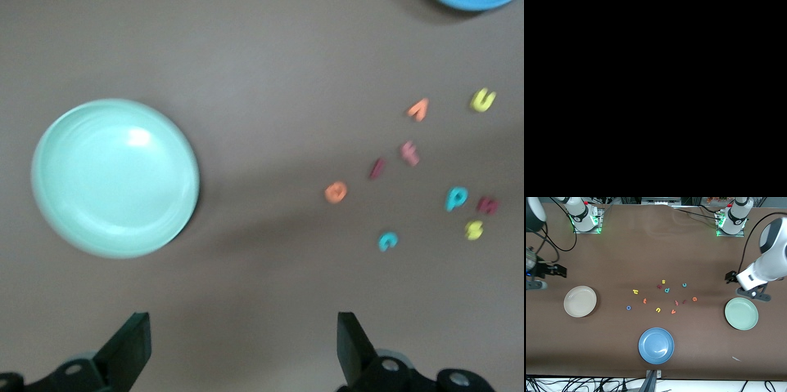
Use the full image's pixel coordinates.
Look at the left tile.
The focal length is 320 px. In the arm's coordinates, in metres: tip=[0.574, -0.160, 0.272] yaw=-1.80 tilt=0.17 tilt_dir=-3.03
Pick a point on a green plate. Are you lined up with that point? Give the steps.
Green plate: at (115, 178)
Spot straight below the gripper: (244, 194)
Offset right in the picture ≈ -0.169 m
Offset up in the picture ≈ 0.029 m
Picture right, in the arm's axes = (cos(yaw), sin(yaw)) = (cos(-1.80), sin(-1.80)) = (-0.227, -0.974)
Picture up, in the arm's axes = (-sin(yaw), cos(yaw)) = (0.974, -0.227)
Move = offset right × picture right + offset up × picture up = -0.169 × (-0.227, -0.974) + 0.029 × (0.974, -0.227) = (0.067, 0.158) m
Target = tip + move = (0.574, -0.160) + (0.067, 0.158) = (0.641, -0.002) m
Distance to move = √(0.067² + 0.158²) = 0.172 m
Lined up (within 0.02 m)? 0.172 ≥ 0.02, so no
